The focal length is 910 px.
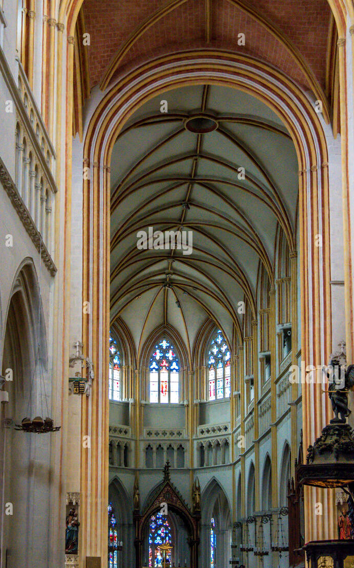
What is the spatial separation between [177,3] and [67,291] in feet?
29.9

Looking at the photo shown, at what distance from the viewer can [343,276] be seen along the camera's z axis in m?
22.2

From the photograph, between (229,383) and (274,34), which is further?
(229,383)

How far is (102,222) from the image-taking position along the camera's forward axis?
2339 cm

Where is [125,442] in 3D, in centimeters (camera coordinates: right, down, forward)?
(-237, 726, 4169)

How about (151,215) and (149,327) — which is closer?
(151,215)

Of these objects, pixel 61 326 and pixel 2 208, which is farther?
pixel 61 326

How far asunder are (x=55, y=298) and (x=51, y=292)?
0.52 ft

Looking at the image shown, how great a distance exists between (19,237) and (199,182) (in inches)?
705

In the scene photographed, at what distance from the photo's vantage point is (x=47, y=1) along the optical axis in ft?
54.9

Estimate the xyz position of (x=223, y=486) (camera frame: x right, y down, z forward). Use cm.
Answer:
(207, 898, 4048)

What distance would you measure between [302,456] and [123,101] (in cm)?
1101

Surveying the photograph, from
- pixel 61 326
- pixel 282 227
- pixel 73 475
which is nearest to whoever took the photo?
pixel 61 326

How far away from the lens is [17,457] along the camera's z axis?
47.5 ft

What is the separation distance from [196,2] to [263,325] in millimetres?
14717

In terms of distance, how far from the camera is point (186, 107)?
26.4 m

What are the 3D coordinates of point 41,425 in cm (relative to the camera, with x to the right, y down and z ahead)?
(-192, 202, 1293)

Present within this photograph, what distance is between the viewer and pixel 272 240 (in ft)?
105

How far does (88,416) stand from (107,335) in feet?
7.15

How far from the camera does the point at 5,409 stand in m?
14.3

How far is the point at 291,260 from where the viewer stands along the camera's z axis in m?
28.9

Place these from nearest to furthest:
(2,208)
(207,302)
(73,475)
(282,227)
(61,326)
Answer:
1. (2,208)
2. (61,326)
3. (73,475)
4. (282,227)
5. (207,302)

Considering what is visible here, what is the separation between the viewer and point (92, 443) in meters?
22.0
